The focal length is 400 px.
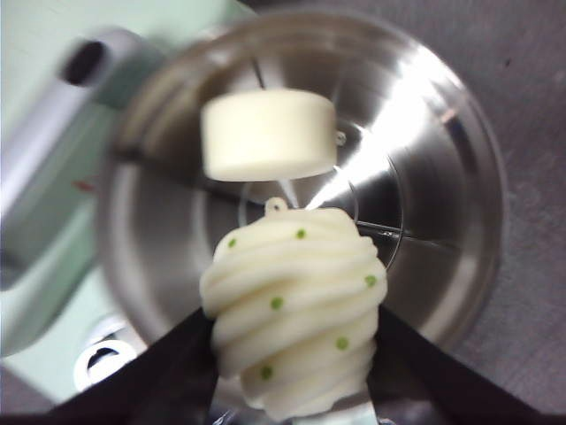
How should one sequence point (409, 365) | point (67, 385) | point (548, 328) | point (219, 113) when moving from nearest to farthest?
point (409, 365), point (219, 113), point (67, 385), point (548, 328)

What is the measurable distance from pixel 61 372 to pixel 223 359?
19.0 cm

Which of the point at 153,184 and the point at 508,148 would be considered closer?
the point at 153,184

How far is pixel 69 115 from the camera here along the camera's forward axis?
0.17 m

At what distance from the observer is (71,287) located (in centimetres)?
23.4

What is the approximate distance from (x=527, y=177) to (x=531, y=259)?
5.9 centimetres

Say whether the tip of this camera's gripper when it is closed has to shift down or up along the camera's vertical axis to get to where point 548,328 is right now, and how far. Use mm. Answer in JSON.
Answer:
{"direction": "down", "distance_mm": 52}

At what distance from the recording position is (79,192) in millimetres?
208

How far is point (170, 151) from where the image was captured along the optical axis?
183 mm

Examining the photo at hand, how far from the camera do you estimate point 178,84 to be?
0.16 m

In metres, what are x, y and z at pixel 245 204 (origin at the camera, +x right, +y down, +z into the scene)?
(-0.024, -0.003, 0.215)

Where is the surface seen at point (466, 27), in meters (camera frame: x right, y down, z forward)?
(0.131, -0.136, 0.298)

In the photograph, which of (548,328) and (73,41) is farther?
(548,328)

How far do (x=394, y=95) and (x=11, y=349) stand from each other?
0.796 ft

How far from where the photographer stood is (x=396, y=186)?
0.20 m

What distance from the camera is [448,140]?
0.17 metres

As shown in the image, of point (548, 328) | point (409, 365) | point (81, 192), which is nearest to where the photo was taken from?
point (409, 365)

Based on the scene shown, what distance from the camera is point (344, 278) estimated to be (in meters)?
0.10

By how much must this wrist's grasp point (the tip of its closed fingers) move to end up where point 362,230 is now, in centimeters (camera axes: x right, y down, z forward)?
(3.6, -2.0, 8.2)

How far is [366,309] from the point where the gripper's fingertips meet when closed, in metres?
0.03

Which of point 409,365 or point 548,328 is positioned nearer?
point 409,365

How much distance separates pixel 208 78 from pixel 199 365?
0.12 meters

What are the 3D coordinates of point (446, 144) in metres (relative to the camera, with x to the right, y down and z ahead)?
(0.065, -0.028, 0.167)

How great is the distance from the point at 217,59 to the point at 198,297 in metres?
0.10

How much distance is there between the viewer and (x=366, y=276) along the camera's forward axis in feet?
0.33

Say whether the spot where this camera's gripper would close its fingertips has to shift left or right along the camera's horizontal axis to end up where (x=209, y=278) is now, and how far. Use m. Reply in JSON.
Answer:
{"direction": "left", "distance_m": 0.022}
